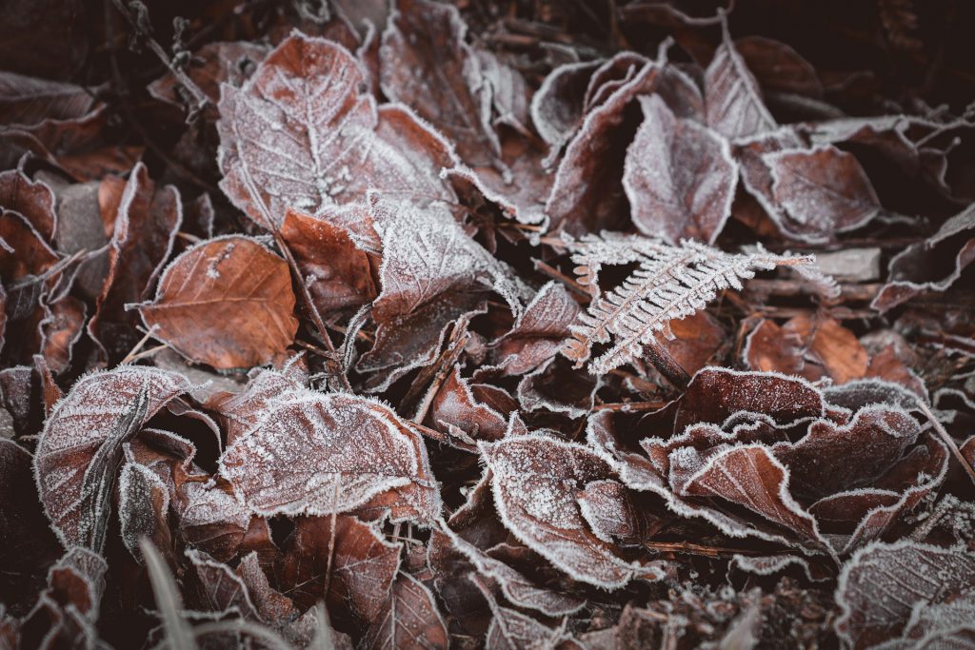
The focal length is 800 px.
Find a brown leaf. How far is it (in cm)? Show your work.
Pixel: (313, 138)
Opposite edges: (219, 109), (451, 193)
Span in the image = sqrt((451 - 219)^2 + (193 - 109)^2) = 247 px
True span ≈ 8.7 cm
Distance = focal length * true span / span in the image = 800 * 8.7 / 247 = 28.2 cm
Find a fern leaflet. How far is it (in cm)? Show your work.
Pixel: (652, 290)
Opposite edges: (570, 327), (806, 255)
Span in the image = sqrt((806 - 570)^2 + (327 - 255)^2) = 247 px
True span ≈ 7.5 cm
Distance = focal length * true span / span in the image = 800 * 7.5 / 247 = 24.3 cm
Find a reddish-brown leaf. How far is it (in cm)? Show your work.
Pixel: (331, 459)
Opposite edges: (227, 451), (429, 469)
Span in the image = sqrt((429 - 227)^2 + (469 - 451)^2) = 203 px
True span ≈ 5.7 cm
Distance = focal length * true span / span in the image = 800 * 5.7 / 203 = 22.5 cm
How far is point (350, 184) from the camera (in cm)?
28.0
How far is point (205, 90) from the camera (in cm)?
31.3
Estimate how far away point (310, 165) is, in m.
0.28
